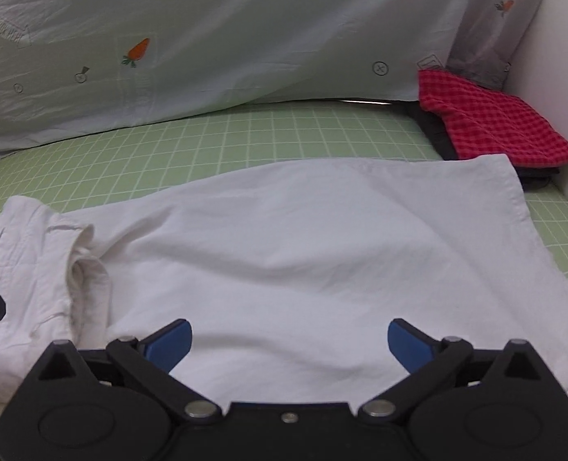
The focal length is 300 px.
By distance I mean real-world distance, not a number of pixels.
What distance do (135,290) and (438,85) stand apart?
20.95 inches

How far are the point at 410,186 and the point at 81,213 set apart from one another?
411 mm

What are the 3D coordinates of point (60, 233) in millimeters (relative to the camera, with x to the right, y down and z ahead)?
(-215, 0, 233)

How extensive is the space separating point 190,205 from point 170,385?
253 mm

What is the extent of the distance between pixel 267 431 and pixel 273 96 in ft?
1.854

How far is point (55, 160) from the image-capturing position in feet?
1.507

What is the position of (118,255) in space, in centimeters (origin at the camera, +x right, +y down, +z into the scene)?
(-16.7, 2.3, 27.2)

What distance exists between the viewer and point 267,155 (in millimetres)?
416

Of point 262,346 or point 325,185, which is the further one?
point 325,185

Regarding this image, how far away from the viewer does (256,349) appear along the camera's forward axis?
7.87 inches

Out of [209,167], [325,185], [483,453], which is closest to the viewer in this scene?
[483,453]

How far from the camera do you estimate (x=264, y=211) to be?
11.97 inches

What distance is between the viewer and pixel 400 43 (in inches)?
16.61

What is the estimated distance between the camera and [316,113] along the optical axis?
52.5cm

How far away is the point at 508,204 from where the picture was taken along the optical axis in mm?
314

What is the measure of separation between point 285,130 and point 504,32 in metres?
0.501

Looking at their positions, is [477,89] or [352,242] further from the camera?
[477,89]

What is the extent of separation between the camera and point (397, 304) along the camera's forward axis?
0.229 metres

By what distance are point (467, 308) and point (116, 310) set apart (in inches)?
11.81

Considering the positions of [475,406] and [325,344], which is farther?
[325,344]

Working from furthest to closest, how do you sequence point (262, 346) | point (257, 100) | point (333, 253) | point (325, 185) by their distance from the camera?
1. point (257, 100)
2. point (325, 185)
3. point (333, 253)
4. point (262, 346)

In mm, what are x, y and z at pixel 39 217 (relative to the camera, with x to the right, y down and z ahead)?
(-258, -18, 242)

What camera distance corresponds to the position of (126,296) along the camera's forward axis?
242 mm
